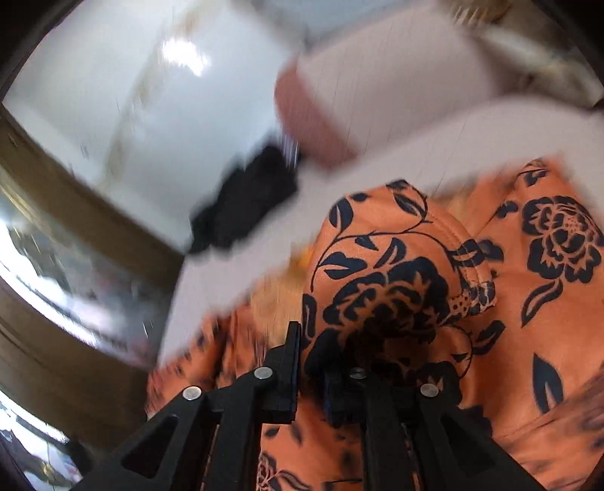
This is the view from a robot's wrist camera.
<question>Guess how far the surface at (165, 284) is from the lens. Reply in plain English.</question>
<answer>86.5cm.</answer>
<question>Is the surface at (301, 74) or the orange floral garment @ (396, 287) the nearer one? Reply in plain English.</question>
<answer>It's the orange floral garment @ (396, 287).</answer>
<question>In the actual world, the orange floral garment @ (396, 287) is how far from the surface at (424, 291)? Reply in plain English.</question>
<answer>I get 1.1cm.</answer>
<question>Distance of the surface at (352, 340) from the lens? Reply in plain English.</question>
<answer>8.3cm from the camera.</answer>
